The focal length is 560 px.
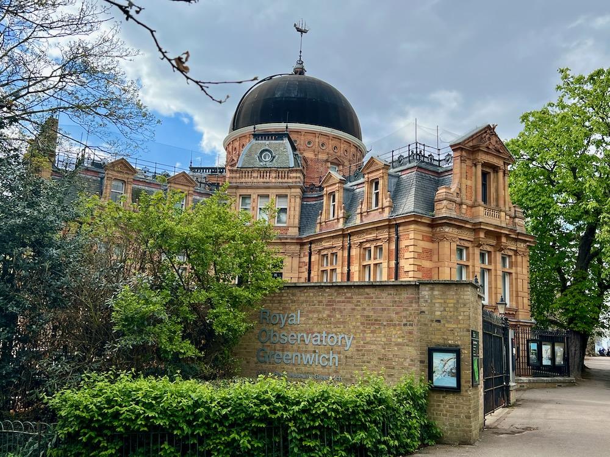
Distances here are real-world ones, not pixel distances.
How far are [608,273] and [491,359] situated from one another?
19.1 meters

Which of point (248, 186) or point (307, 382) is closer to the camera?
point (307, 382)

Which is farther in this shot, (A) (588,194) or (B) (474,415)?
(A) (588,194)

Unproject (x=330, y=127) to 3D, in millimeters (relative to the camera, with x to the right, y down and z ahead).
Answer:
(1969, -7899, 43656)

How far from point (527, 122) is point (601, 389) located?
16.4 meters

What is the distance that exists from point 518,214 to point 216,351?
20857mm

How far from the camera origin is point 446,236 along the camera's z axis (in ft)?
88.9

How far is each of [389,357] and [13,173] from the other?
1041 cm

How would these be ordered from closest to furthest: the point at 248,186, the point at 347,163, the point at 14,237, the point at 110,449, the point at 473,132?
the point at 110,449 → the point at 14,237 → the point at 473,132 → the point at 248,186 → the point at 347,163

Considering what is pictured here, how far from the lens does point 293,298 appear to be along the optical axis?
1573cm

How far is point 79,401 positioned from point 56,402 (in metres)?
0.56

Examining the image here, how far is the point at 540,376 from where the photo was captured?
28.2 meters

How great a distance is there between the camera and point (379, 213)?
2919 centimetres

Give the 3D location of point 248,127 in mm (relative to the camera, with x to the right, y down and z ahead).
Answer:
(-4366, -7812, 43438)

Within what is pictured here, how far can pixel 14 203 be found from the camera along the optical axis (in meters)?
13.9

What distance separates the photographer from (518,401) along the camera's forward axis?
68.6 feet

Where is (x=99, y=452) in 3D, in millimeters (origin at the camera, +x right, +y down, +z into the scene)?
(-3517, 3841, 9617)

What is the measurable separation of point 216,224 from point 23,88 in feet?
22.0

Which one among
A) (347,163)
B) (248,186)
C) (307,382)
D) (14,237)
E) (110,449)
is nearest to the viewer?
(110,449)

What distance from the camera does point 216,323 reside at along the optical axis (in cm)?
1518

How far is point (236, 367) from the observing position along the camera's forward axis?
16.2 meters

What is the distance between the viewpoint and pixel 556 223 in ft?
111

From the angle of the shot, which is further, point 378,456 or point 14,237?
point 14,237
